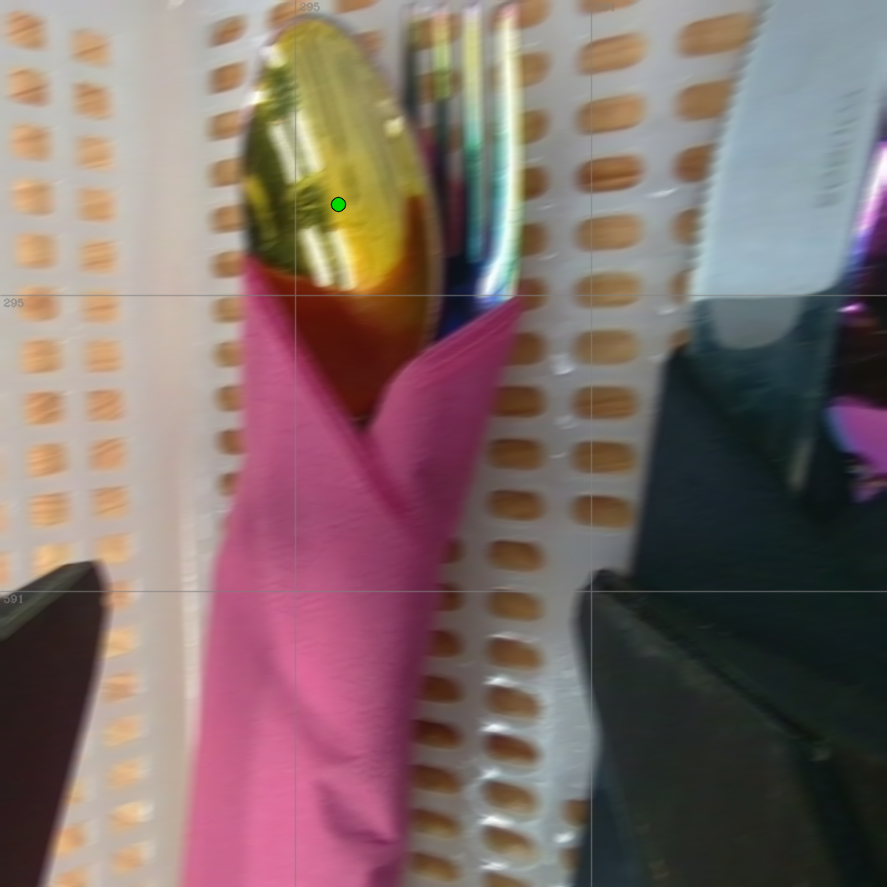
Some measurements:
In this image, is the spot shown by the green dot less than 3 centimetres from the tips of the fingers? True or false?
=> false
